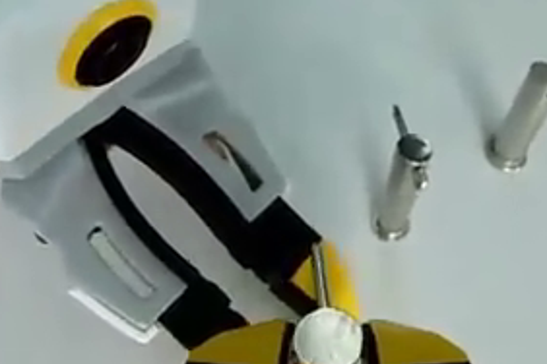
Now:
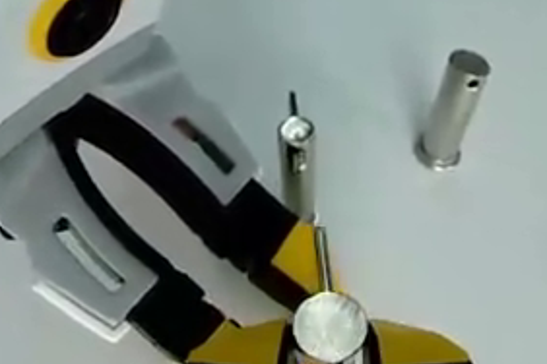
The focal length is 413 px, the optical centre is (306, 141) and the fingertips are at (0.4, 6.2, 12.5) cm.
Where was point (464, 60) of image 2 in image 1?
[541, 73]
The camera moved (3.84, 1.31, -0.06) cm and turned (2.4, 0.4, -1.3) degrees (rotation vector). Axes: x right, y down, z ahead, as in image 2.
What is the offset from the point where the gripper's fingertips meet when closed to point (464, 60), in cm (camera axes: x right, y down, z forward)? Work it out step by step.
Same point in image 1: (541, 73)
Lens distortion: too large to triangulate
Depth ≈ 17.0 cm
Right of the camera ≈ 7.0 cm
Down from the camera ≈ -3.5 cm
From the fingertips = (right, down, depth) − fingertips = (7.0, -3.5, 17.0) − (0.4, 6.2, 12.5) = (6.6, -9.7, 4.5) cm
Between the fingers? no
